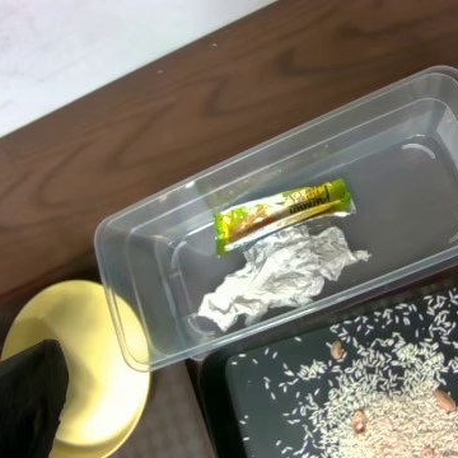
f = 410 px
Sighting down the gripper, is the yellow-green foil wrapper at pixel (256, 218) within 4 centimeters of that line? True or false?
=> false
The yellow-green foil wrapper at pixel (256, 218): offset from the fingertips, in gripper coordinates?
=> left 1.0 centimeters, down 8.5 centimeters and forward 29.0 centimeters
